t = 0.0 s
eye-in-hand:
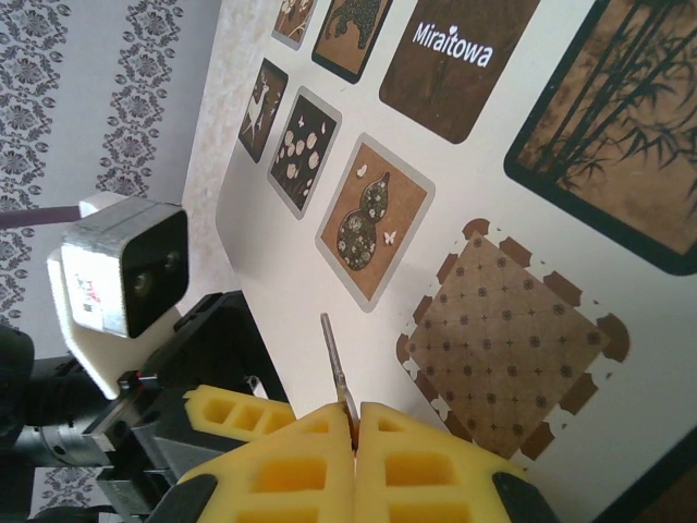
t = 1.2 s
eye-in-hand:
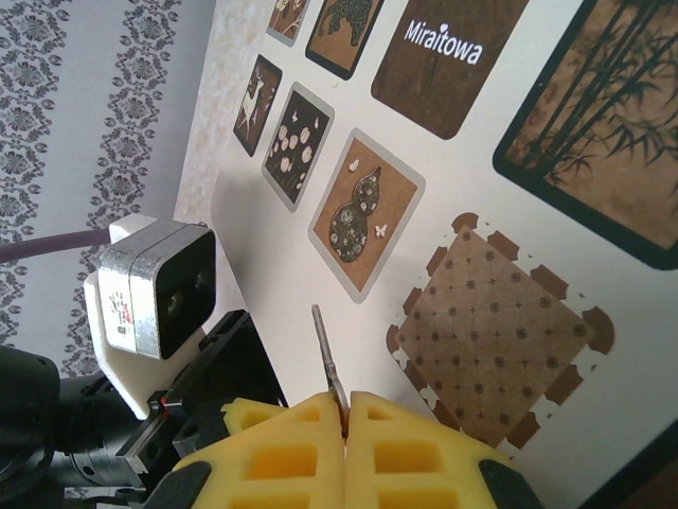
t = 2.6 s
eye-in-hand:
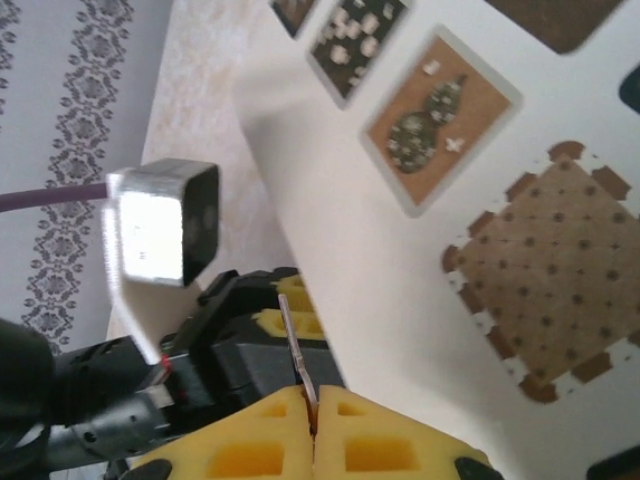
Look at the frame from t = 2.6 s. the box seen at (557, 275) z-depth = 87 mm.
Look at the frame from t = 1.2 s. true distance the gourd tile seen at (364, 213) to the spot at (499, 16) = 55 mm.
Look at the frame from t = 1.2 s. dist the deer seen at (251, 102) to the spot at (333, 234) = 101 mm.
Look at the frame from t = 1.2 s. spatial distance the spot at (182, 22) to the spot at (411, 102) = 675 mm.
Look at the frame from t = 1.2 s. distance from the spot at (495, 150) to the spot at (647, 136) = 26 mm.
